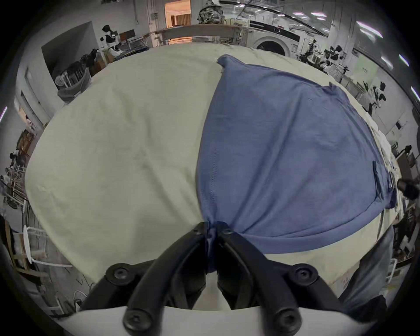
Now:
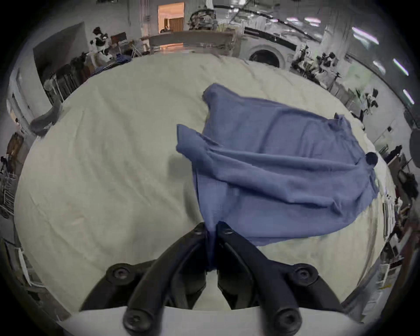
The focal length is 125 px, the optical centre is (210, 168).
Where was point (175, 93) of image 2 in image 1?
[195, 61]
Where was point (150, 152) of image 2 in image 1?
[181, 83]
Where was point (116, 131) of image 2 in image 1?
[152, 78]
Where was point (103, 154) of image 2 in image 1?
[141, 88]
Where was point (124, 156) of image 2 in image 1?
[160, 87]
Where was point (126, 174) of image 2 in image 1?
[162, 93]
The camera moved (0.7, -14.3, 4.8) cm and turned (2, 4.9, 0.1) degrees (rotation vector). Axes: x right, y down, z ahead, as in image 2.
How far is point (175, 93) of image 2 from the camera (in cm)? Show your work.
Same point in image 1: (195, 61)
Lens distortion: too large to triangulate
Depth ≈ 24.3 cm
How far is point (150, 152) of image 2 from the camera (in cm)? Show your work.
Same point in image 1: (181, 83)
Lens distortion: too large to triangulate
Depth ≈ 16.6 cm
